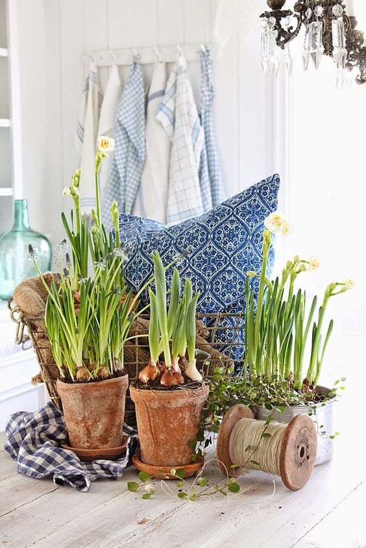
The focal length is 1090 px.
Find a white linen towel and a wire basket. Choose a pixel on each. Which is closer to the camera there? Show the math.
White linen towel: at (182, 146), depth: about 347.8 cm
Wire basket: at (136, 348), depth: about 197.1 cm
Comparison: 197.1 < 347.8
Answer: wire basket
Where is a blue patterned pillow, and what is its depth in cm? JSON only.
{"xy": [206, 247], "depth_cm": 219.5}
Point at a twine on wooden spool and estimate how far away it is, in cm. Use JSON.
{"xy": [268, 449], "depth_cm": 172.7}
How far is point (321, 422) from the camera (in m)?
1.80
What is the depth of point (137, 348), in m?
1.97
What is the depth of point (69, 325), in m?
1.85
